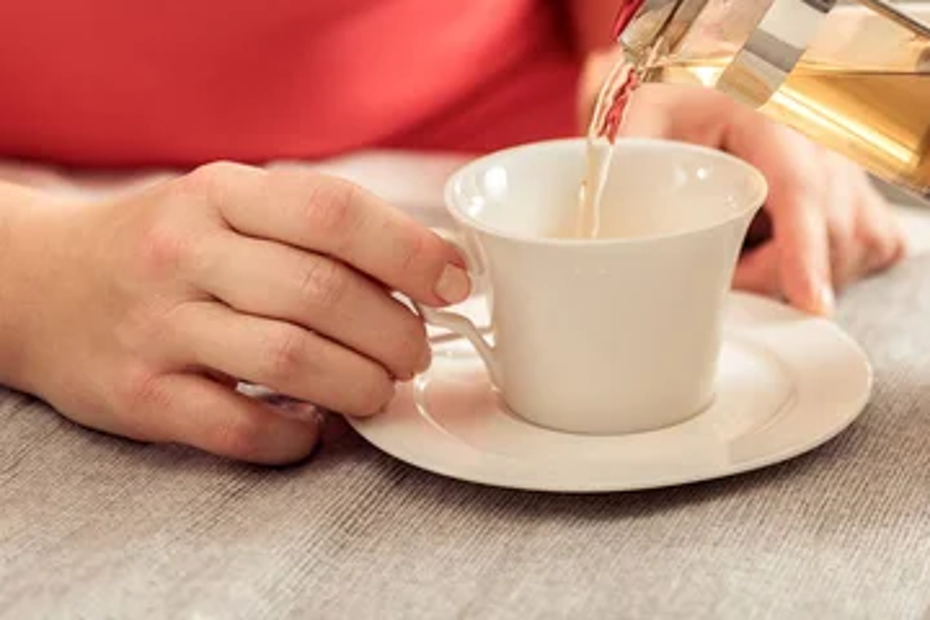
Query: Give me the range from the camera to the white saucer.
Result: approximately 846 mm
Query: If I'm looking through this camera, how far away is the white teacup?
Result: approximately 840 mm
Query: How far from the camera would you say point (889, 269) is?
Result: approximately 1016 mm
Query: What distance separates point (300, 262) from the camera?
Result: approximately 844 mm
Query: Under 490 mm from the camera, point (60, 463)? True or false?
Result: false
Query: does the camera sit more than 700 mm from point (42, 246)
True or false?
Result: true
